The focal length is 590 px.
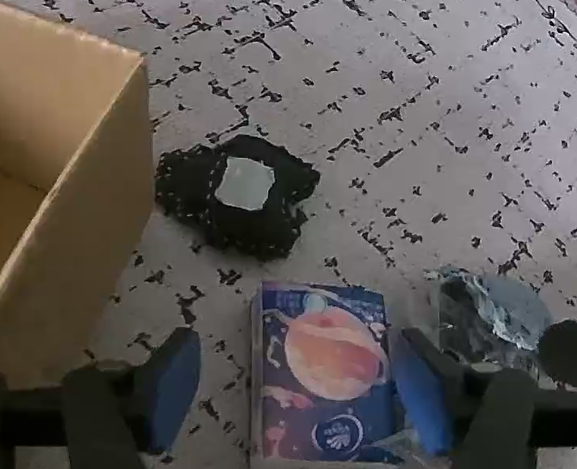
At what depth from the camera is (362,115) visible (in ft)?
0.977

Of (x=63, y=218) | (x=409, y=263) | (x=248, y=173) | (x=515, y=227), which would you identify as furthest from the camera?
(x=515, y=227)

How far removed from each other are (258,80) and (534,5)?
231mm

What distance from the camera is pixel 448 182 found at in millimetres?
292

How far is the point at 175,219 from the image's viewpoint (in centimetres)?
24.5

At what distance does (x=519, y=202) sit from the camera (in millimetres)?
298

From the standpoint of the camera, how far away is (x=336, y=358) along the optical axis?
0.209m

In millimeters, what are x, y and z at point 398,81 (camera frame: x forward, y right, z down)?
(315, 61, -85)

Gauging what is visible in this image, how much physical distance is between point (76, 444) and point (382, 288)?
0.193 metres

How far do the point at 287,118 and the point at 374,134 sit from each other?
1.81 inches

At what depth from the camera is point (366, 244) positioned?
263 millimetres

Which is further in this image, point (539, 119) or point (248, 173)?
point (539, 119)

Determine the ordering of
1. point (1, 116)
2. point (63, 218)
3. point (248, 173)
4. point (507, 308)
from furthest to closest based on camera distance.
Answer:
point (248, 173) > point (507, 308) > point (1, 116) > point (63, 218)

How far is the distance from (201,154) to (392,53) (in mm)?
137

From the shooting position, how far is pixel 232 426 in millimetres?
208

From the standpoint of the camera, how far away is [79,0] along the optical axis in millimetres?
283

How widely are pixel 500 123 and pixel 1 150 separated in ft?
0.853

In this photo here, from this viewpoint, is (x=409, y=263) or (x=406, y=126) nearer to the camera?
(x=409, y=263)

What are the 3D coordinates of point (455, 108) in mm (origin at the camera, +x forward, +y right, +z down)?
(316, 94, -70)

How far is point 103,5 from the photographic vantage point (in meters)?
0.287

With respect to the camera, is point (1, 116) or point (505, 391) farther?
point (1, 116)

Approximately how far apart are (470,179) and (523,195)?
3.4 cm

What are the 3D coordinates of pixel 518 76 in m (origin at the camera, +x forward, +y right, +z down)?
(0.340, 0.145, -0.098)
